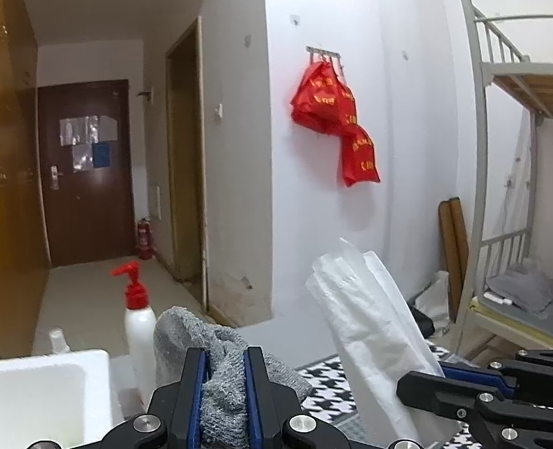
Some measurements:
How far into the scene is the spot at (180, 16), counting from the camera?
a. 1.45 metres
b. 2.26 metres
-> b. 2.26 metres
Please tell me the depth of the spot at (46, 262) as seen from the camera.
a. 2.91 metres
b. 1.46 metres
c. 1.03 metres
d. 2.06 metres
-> a. 2.91 metres
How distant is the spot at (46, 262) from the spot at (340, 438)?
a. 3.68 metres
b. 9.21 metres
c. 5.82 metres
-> a. 3.68 metres
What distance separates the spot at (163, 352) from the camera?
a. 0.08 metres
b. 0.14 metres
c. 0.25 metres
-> b. 0.14 metres
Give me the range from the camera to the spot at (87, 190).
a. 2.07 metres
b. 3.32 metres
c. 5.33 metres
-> b. 3.32 metres
